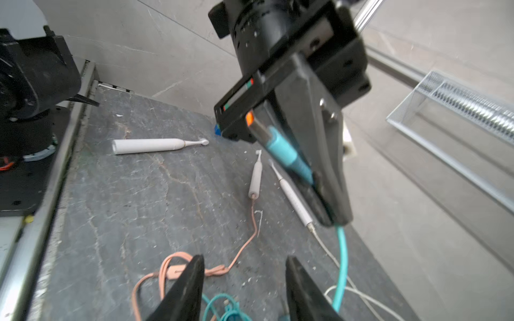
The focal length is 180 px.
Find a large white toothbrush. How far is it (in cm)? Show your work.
Pixel: (150, 146)
Endpoints: (112, 147), (207, 144)
Span in pixels = sqrt((207 - 112)^2 + (147 - 144)^2) = 95 px
Physical span: about 20.2 cm
Distance = focal length * physical span / span in pixels = 180 * 20.2 / 95 = 38.3 cm
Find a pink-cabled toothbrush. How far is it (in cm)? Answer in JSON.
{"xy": [256, 178], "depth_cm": 45.5}
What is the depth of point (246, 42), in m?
0.13
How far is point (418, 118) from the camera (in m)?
0.52
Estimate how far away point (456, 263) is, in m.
0.44
